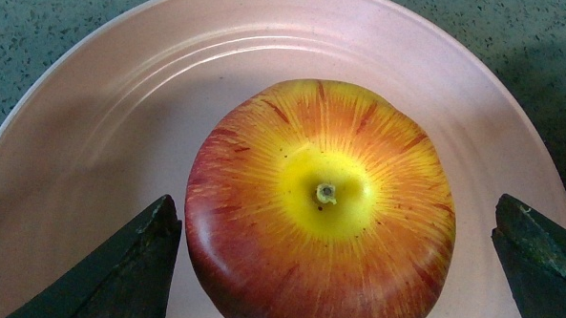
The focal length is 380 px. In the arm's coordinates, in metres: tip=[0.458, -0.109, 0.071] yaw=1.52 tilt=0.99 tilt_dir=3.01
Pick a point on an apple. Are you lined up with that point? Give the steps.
Apple: at (320, 210)
Where the gripper would land, going straight down: (328, 200)
Offset right in the picture ≈ -0.007 m
Offset up in the picture ≈ -0.007 m
Picture right, in the arm's axes = (cos(yaw), sin(yaw)) = (cos(1.52), sin(1.52)) = (0.051, 0.999)
Picture up, in the arm's axes = (-sin(yaw), cos(yaw)) = (-0.999, 0.051)
Move = offset right × picture right + offset up × picture up = -0.007 × (0.051, 0.999) + (-0.007) × (-0.999, 0.051) = (0.007, -0.007) m
New position = tip + move = (0.458, -0.109) + (0.007, -0.007) = (0.465, -0.116) m
Distance to move = √(0.007² + (-0.007)²) = 0.010 m
Lined up (within 0.02 m)? 0.010 < 0.02, so yes
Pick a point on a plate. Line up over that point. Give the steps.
Plate: at (106, 134)
Where the gripper would land, going straight down: (328, 200)
Offset right in the picture ≈ -0.075 m
Offset up in the picture ≈ 0.030 m
Picture right, in the arm's axes = (cos(yaw), sin(yaw)) = (cos(1.52), sin(1.52)) = (0.051, 0.999)
Picture up, in the arm's axes = (-sin(yaw), cos(yaw)) = (-0.999, 0.051)
Move = offset right × picture right + offset up × picture up = -0.075 × (0.051, 0.999) + 0.030 × (-0.999, 0.051) = (-0.034, -0.073) m
New position = tip + move = (0.458, -0.109) + (-0.034, -0.073) = (0.424, -0.182) m
Distance to move = √((-0.034)² + (-0.073)²) = 0.081 m
Lined up already (within 0.02 m)? 0.081 ≥ 0.02, so no
